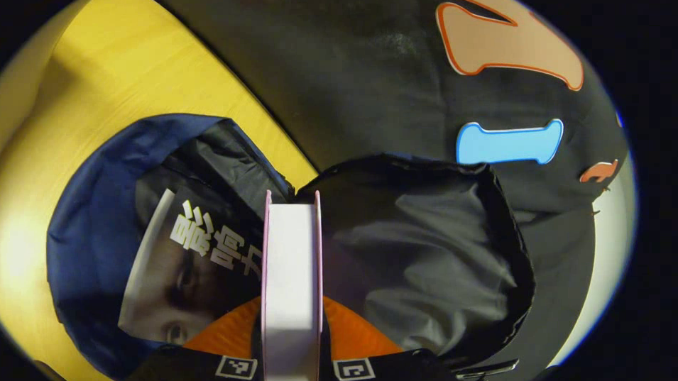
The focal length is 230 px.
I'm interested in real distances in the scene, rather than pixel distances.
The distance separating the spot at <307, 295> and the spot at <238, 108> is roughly three hundred forty-nine millimetres.
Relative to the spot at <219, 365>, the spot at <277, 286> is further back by sixty-three millimetres.
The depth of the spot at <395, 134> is four hundred twenty-three millimetres.
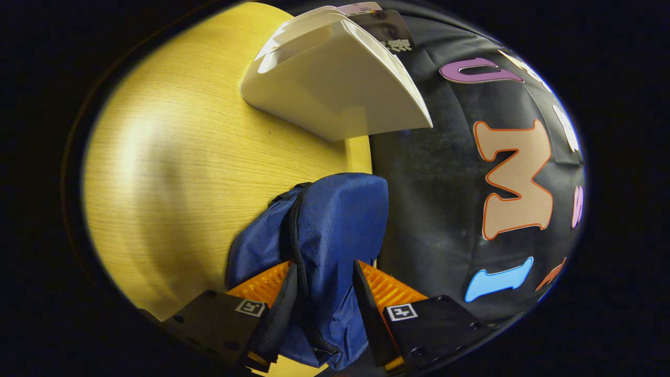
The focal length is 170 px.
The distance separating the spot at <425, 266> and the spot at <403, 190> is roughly two hundred seventy-seven millimetres.
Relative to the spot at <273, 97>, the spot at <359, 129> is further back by one hundred millimetres.
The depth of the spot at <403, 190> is four hundred fifty-two millimetres.
